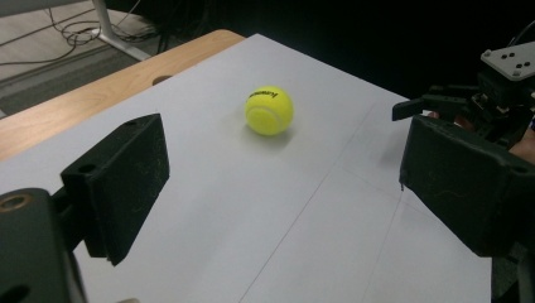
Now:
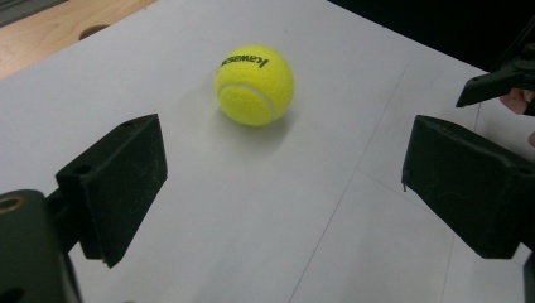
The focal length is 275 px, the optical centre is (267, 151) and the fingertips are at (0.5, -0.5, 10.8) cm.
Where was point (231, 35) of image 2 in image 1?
[253, 82]
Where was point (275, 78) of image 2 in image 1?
[282, 104]
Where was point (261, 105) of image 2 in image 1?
[273, 120]
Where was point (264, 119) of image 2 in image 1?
[274, 130]
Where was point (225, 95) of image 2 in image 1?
[251, 114]
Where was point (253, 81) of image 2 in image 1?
[268, 105]
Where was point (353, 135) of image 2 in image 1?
[334, 144]
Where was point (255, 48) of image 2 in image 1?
[270, 87]
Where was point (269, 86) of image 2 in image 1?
[278, 108]
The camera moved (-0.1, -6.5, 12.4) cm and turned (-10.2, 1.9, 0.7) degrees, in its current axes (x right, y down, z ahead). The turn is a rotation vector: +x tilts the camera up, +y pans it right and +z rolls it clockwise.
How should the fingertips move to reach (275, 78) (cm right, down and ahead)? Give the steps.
In image 1: (282, 104)
Lens distortion: small
With the camera's turn undone = (282, 104) rotated by (10.2, -1.9, -0.7) degrees = (272, 51)
Disparity in y = 51 - 78 = -27 px
Pixels from centre = 51 - 151 = -100 px
Depth = (focal length * move down - pixels from centre * move ahead) / disparity = (275 * (-6.5) - (-100) * 12.4) / (-27) = (-1787.5 - (-1240)) / (-27) = -547.5 / (-27) = 20.3 cm
Right of the camera = (x - centre x) * depth / focal length = (275 - 267) * 20.3 / 275 = 0.6 cm
Down from the camera = (y - centre y) * depth / focal length = (78 - 151) * 20.3 / 275 = -5.4 cm
Offset = (right, down, depth) - fingertips = (0.6, -5.4, 20.3) - (0.5, -0.5, 10.8) = (0.1, -4.9, 9.5) cm
If I closed now, would that point be between the fingertips? no
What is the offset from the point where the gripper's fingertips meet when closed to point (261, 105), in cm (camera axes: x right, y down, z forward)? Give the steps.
In image 1: (273, 120)
Lens distortion: small
With the camera's turn undone = (273, 120) rotated by (10.2, -1.9, -0.7) degrees = (263, 69)
Disparity in y = 69 - 105 = -36 px
Pixels from centre = 69 - 151 = -82 px
Depth = (focal length * move down - pixels from centre * move ahead) / disparity = (275 * (-6.5) - (-82) * 12.4) / (-36) = (-1787.5 - (-1016.8)) / (-36) = -770.7 / (-36) = 21.4 cm
Right of the camera = (x - centre x) * depth / focal length = (261 - 267) * 21.4 / 275 = -0.5 cm
Down from the camera = (y - centre y) * depth / focal length = (105 - 151) * 21.4 / 275 = -3.6 cm
Offset = (right, down, depth) - fingertips = (-0.5, -3.6, 21.4) - (0.5, -0.5, 10.8) = (-1.0, -3.1, 10.6) cm
If I closed now, would that point be between the fingertips? no
